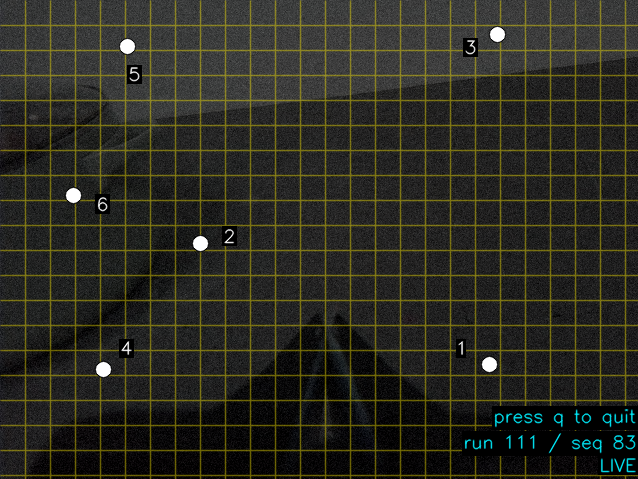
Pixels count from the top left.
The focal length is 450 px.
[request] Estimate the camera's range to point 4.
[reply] About 11.8 inches.
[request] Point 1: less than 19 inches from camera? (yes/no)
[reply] Yes.
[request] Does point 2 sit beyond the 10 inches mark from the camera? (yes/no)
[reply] Yes.
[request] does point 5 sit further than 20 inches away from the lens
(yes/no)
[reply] Yes.
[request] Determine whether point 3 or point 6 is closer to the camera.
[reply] Point 6.
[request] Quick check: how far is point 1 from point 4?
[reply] About 9.7 inches.
